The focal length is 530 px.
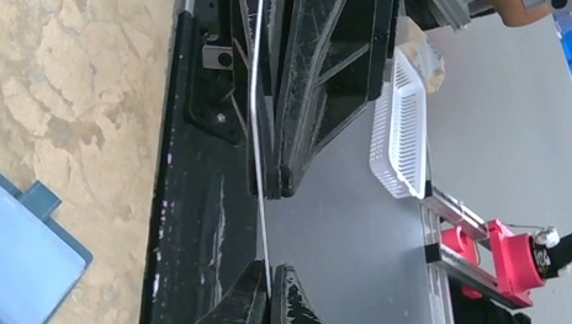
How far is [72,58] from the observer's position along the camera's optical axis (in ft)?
1.393

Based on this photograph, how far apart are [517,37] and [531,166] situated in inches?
28.82

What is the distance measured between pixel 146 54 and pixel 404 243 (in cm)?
47.9

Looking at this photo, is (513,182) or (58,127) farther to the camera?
(513,182)

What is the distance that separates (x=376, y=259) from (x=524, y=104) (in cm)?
225.6

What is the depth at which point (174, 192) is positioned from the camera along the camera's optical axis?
0.458 metres

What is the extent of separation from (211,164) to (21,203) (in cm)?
19.4

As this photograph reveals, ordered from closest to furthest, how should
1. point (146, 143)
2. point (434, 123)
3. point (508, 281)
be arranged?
point (146, 143)
point (508, 281)
point (434, 123)

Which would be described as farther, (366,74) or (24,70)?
(24,70)

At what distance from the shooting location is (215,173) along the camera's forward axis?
0.503 meters

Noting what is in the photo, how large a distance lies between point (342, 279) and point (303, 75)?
492mm

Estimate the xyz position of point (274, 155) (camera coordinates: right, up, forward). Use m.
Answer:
(-0.003, 0.002, 0.152)

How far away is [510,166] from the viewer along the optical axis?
8.412ft

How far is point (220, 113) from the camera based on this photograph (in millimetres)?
530

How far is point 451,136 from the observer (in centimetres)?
277.7

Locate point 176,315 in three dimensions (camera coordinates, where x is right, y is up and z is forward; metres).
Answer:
(-0.086, -0.122, 0.416)

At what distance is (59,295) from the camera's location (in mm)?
336

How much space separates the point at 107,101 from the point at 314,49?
0.319 meters

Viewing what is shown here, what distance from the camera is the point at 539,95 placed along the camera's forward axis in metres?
2.616

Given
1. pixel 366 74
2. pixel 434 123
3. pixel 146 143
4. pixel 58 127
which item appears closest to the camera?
pixel 366 74

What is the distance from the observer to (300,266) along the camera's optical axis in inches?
22.06

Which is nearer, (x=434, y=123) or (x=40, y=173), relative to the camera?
(x=40, y=173)

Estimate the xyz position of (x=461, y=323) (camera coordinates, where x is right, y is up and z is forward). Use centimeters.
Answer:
(33.6, -30.8, 98.8)
